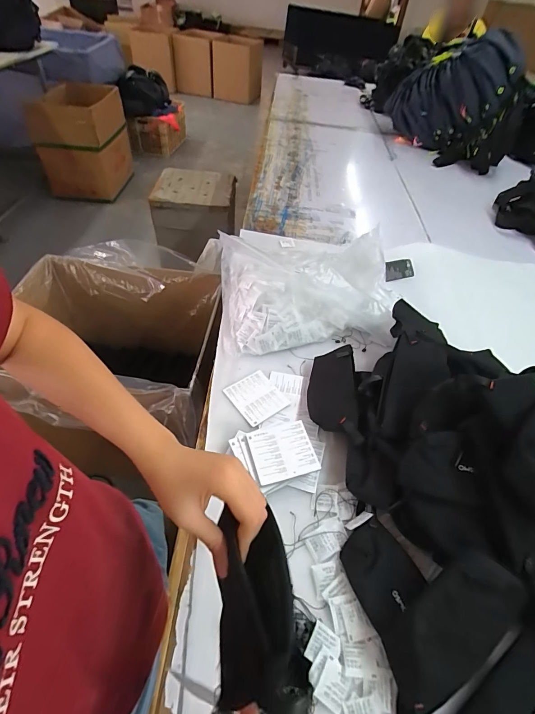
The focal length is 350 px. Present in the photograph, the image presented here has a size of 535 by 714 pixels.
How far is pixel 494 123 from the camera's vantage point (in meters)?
1.629

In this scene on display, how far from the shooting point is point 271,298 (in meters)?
0.741

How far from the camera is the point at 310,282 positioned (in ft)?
2.317

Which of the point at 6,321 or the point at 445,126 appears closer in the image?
the point at 6,321

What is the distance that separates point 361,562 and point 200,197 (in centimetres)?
177.5

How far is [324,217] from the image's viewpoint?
119.3cm

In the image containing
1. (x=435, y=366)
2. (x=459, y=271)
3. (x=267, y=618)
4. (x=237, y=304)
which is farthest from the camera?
(x=459, y=271)

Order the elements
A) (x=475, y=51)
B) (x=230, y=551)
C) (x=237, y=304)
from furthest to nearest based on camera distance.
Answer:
(x=475, y=51), (x=237, y=304), (x=230, y=551)

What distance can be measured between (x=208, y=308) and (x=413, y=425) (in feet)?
2.794

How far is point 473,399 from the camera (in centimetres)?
50.2

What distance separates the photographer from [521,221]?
133.8cm

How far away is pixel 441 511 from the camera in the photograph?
47.8cm

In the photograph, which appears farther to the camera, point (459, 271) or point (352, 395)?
point (459, 271)

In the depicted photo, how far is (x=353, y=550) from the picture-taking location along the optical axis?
1.551ft

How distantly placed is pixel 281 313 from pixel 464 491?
0.443 metres

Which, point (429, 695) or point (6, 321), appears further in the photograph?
point (429, 695)

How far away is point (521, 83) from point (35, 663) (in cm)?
243.9

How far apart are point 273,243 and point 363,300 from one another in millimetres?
417

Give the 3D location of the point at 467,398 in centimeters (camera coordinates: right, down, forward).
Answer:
(29.3, 6.1, 50.7)

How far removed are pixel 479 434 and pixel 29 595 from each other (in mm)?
527

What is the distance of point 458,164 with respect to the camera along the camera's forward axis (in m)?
1.764

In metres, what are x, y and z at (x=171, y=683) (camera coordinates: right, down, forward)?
(-0.110, 0.374, 0.397)

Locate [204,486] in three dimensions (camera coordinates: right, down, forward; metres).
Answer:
(-0.055, 0.111, 0.298)
